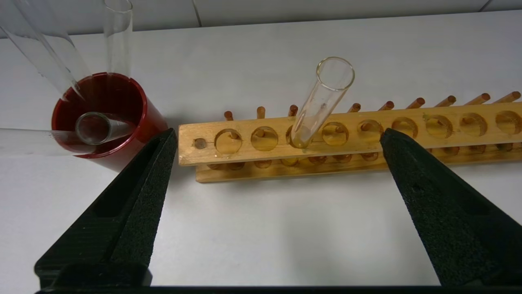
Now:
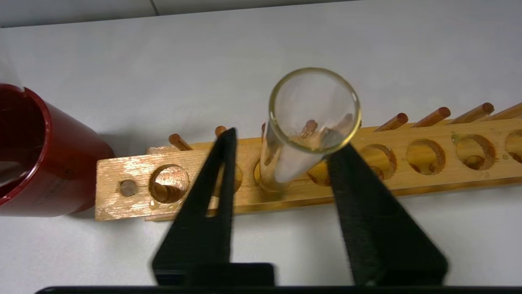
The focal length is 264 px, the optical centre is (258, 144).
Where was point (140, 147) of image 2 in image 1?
hidden
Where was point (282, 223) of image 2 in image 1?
[299, 187]
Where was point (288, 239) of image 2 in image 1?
[303, 199]
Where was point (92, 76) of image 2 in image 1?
[150, 73]
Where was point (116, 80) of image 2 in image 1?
[169, 76]
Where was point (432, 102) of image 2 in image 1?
hidden
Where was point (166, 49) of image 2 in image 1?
[208, 53]
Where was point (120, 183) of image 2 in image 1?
[194, 140]
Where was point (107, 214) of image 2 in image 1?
[185, 160]
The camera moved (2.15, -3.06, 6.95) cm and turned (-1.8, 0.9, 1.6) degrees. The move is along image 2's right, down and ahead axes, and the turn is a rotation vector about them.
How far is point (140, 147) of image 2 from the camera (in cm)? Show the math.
In image 1: hidden, so can't triangulate
Depth by eye ≈ 24.5 cm
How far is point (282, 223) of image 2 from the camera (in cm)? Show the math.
In image 1: (299, 187)
Lens distortion: small
Corrected for the turn = (299, 187) rotated by (1.8, -0.9, -1.6) degrees = (296, 177)
Shift in y = 177 − 223 = -46 px
Pixels from centre = 177 − 144 = 33 px
Depth = (focal length × move down − pixels from centre × move ahead) ÷ shift = (264 × (-3.06) − 33 × 6.95) ÷ (-46) = (-807.84 − 229.35) ÷ (-46) = -1037.19 ÷ (-46) = 22.5 cm
